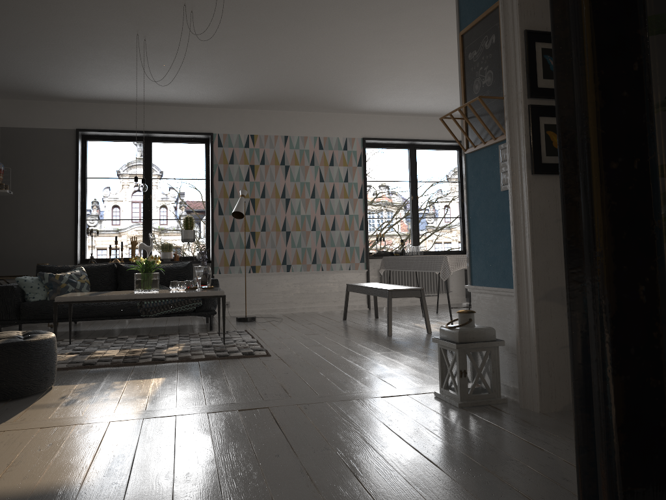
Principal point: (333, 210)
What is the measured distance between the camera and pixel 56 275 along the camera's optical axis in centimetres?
633

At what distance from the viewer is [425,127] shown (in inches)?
362

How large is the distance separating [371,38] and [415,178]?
12.4 feet

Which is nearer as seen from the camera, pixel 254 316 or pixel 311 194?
pixel 254 316

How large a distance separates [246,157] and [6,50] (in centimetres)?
337

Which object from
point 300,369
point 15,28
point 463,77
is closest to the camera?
point 463,77

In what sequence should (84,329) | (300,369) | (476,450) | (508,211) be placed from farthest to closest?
(84,329), (300,369), (508,211), (476,450)

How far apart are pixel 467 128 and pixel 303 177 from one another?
17.1 ft

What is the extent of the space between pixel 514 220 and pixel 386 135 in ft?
20.2

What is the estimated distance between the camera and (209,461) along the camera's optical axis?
2.24 meters

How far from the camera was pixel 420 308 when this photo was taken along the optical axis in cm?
854

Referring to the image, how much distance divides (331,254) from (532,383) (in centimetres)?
586

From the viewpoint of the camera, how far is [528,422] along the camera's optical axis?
2.67 metres

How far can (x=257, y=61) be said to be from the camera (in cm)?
645

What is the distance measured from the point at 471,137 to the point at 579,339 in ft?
10.2

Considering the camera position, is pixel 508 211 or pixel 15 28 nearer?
pixel 508 211

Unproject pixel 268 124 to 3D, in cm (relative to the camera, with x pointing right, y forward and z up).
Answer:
(-96, 855, 129)

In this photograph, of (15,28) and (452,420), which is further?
(15,28)

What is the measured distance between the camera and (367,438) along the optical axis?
8.19 ft

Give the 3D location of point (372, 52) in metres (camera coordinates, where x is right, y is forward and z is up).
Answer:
(0.43, 6.25, 1.72)

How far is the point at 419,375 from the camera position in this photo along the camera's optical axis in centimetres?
379

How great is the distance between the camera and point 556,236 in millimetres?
2924

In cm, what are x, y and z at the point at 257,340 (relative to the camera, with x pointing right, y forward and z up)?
(-72, 548, -124)
